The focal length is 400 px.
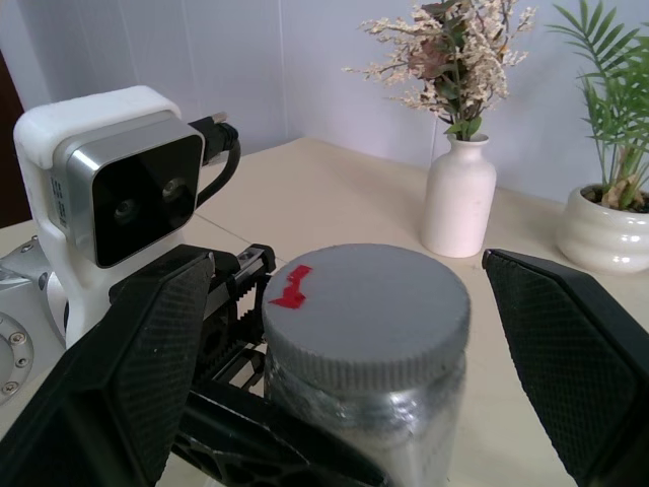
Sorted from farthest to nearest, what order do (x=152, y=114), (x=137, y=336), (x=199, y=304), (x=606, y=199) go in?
1. (x=606, y=199)
2. (x=152, y=114)
3. (x=199, y=304)
4. (x=137, y=336)

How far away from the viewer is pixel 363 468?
0.084 metres

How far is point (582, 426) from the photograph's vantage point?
6.6cm

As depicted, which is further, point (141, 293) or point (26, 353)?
point (26, 353)

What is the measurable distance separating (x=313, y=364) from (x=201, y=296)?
32 millimetres

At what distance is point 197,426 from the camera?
98mm

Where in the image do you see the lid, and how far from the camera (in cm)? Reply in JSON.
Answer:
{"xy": [367, 301], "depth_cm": 8.6}

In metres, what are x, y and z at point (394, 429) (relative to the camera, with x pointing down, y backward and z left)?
(0.038, -0.080, -0.015)

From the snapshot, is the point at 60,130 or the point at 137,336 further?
the point at 60,130

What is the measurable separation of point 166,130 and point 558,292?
0.369 feet

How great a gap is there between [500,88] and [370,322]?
14.83 inches

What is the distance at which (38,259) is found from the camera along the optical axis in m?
0.171

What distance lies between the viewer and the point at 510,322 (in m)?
0.088

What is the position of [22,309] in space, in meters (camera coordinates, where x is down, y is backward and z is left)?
(0.029, -0.164, 0.122)

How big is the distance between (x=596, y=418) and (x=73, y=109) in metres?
0.137

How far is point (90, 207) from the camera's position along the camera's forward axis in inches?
4.27

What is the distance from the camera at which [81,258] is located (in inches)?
4.96

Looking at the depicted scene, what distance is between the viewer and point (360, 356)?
0.073 metres
